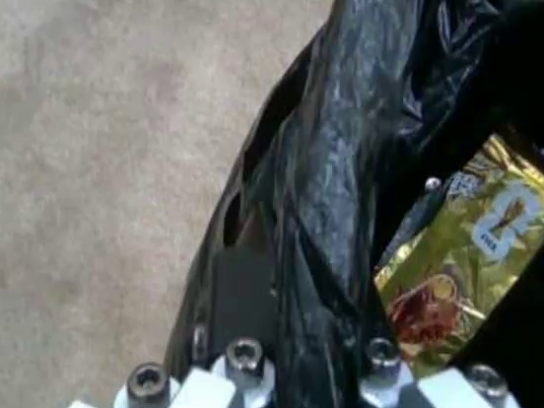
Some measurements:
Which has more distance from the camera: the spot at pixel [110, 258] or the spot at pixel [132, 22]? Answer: The spot at pixel [132, 22]
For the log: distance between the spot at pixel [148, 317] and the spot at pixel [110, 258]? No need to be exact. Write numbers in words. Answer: Sixty-one millimetres
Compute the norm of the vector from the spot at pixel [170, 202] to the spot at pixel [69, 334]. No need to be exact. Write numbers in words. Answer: One hundred sixty-six millimetres
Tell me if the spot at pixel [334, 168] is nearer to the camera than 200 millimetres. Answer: Yep
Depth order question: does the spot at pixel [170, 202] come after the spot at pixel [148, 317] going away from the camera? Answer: Yep
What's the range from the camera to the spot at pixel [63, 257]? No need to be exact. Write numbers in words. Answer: Four hundred fifty-two millimetres
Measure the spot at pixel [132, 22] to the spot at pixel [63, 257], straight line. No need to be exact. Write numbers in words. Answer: Three hundred twenty millimetres
